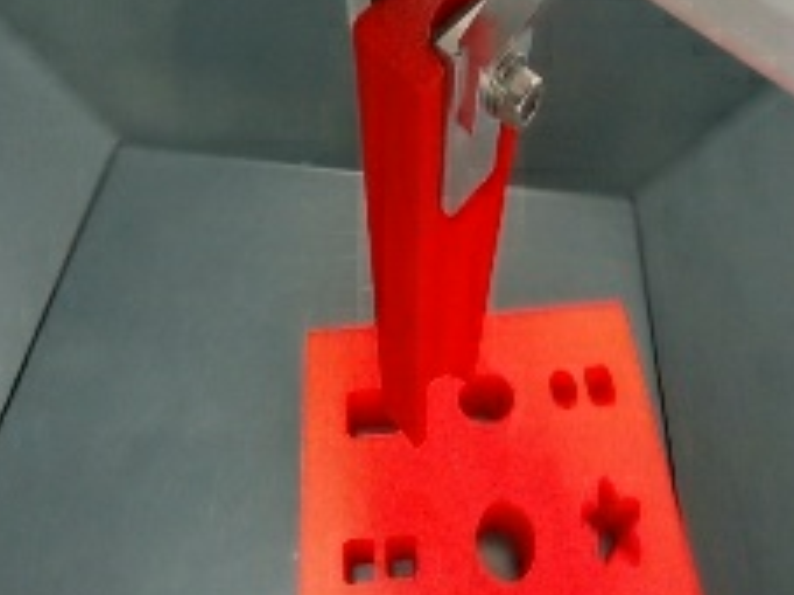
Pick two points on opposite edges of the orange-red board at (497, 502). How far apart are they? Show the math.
Real span ≈ 22.8 cm
Endpoints: (302, 502), (673, 502)
Span in the image = 673 − 302 = 371 px
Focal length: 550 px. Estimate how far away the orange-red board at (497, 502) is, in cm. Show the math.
Depth = focal length × real span ÷ span in the image = 550 × 22.8 ÷ 371 = 33.8 cm
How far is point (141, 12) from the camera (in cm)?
45.3
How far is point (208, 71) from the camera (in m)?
0.479
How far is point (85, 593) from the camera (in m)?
0.355
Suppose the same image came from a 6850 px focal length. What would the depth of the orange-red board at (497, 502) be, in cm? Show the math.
Depth = focal length × real span ÷ span in the image = 6850 × 22.8 ÷ 371 = 421.0 cm
